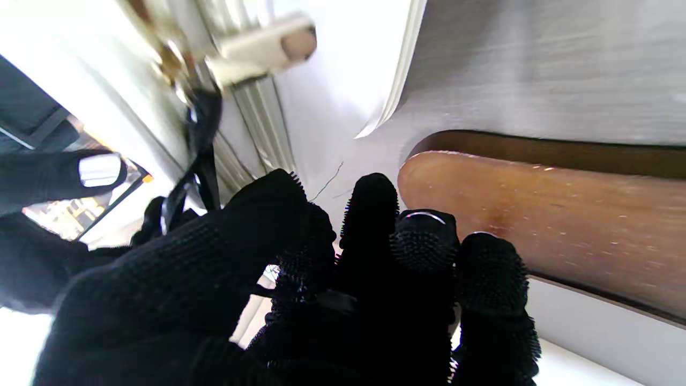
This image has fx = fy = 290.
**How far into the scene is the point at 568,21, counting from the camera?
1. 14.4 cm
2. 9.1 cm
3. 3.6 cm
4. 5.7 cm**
2

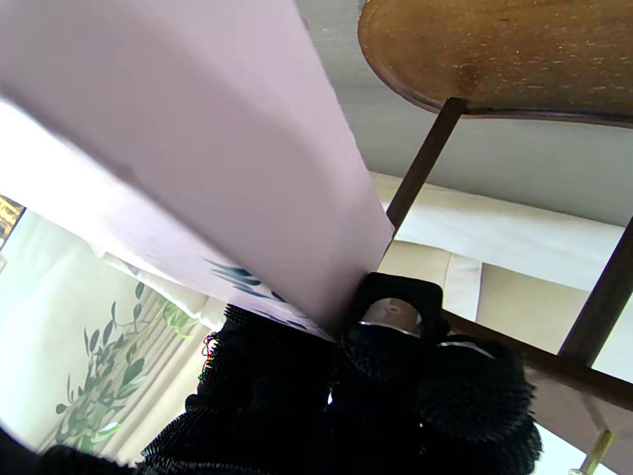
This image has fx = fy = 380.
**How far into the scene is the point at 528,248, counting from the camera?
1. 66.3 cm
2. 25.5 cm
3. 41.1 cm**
3

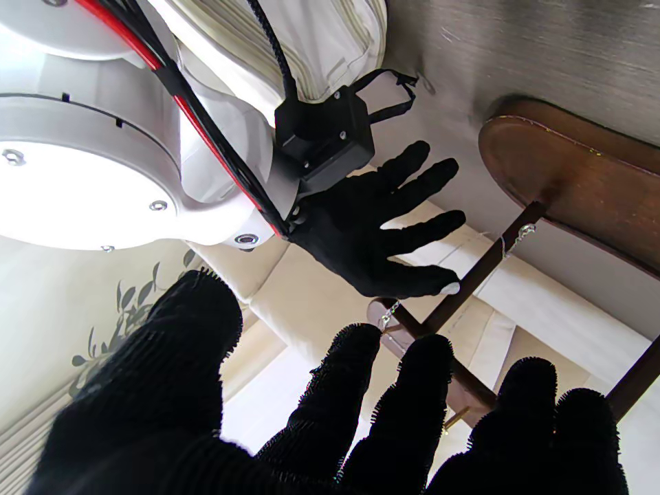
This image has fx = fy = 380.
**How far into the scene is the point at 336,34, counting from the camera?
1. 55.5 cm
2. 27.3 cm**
2

